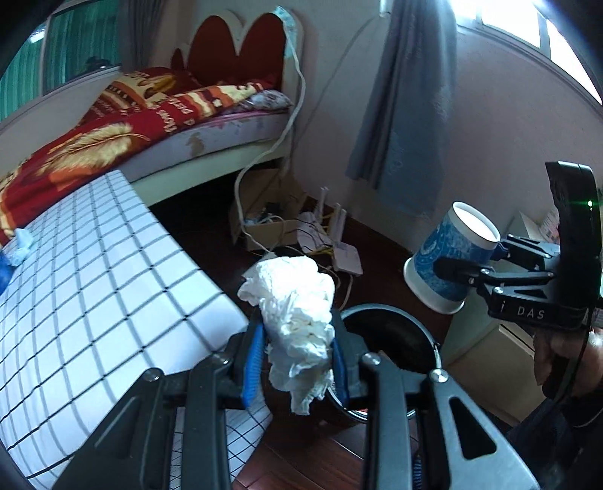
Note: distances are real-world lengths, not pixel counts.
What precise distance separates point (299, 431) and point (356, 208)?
823mm

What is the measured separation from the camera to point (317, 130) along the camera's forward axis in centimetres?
84.1

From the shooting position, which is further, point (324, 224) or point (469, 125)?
point (324, 224)

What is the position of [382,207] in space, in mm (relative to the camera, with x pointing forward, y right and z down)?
(835, 340, -194)

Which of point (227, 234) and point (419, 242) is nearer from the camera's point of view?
point (419, 242)

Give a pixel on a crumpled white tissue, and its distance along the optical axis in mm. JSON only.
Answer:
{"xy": [297, 324], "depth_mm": 100}

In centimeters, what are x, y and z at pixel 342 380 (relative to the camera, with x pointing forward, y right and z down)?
(7.0, 1.7, 4.2)

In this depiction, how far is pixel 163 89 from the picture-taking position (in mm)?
882

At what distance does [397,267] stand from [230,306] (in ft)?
2.716

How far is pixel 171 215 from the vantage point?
3.292 feet

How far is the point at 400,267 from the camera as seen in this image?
85.5 centimetres

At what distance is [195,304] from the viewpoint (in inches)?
6.96

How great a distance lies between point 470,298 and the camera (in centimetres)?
62.6

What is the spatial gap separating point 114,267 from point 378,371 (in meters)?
0.263

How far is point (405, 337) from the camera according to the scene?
0.435 m

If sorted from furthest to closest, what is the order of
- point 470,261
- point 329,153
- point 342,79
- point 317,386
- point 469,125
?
1. point 329,153
2. point 342,79
3. point 469,125
4. point 470,261
5. point 317,386

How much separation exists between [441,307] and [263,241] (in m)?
0.709

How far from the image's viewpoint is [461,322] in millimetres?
579
